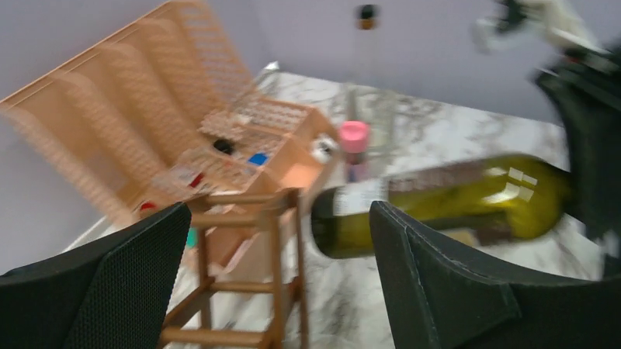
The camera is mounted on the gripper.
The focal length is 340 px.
Which vertical edge of the frame is the closest one to the bottle at <491, 201>, left or right? Return JSON.
Answer:
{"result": "right"}
If you faced the camera, which of your ears, left or right, would be nearer to the bottle at <491, 201>? Return JSON.
Answer:
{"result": "left"}
